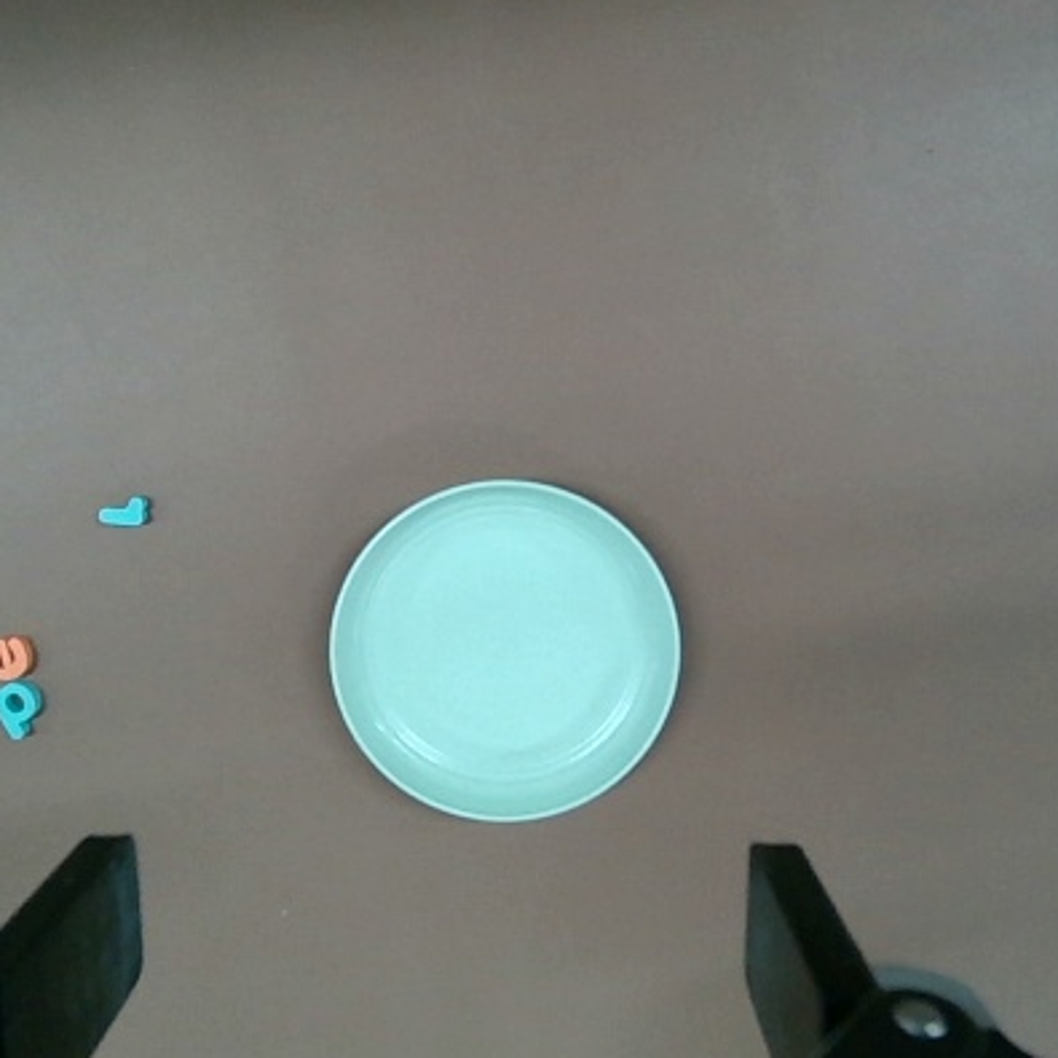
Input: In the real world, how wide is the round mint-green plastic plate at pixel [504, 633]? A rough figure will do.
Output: 20 centimetres
